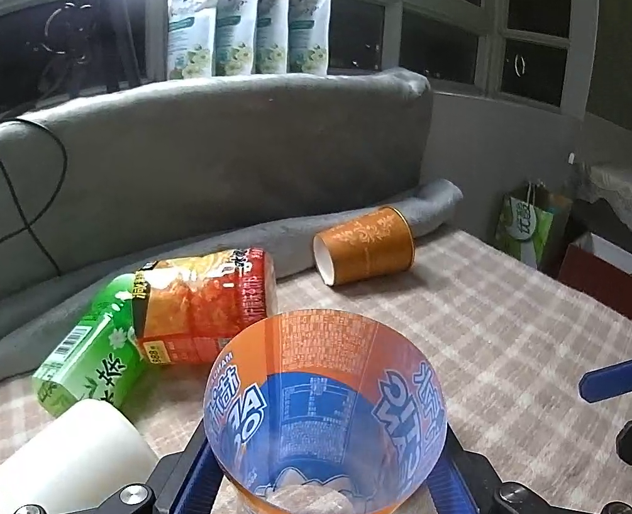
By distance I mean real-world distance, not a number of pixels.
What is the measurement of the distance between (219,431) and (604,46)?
1.152 m

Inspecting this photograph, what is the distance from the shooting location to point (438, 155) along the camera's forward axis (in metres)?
0.554

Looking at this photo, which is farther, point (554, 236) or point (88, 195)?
point (554, 236)

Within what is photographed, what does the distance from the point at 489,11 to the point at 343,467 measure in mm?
2148

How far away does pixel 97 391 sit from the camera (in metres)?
0.199

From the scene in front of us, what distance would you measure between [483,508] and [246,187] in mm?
364

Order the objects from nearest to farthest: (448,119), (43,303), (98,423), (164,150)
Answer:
(98,423) < (43,303) < (164,150) < (448,119)

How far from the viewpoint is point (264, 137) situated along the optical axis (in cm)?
37.8

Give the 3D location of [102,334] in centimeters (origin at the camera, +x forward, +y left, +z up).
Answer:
(22.3, 14.1, -4.6)

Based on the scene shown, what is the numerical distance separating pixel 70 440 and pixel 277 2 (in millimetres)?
577

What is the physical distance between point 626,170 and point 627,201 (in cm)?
24.0

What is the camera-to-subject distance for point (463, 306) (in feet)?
1.168

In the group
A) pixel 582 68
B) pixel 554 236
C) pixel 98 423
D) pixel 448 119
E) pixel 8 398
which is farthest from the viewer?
pixel 582 68

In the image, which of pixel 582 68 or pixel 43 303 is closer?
pixel 43 303

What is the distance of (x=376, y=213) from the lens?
0.380m

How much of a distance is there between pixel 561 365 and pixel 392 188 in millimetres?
323

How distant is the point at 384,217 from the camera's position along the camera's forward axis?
37.3 centimetres

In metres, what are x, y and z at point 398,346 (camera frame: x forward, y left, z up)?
(0.113, -0.025, -0.027)

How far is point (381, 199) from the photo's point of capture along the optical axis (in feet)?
1.690

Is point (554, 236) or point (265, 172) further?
point (554, 236)

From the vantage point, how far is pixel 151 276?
24.9 cm

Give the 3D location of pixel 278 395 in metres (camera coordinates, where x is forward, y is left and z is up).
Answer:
(0.127, 0.013, -0.047)

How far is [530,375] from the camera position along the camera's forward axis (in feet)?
0.886
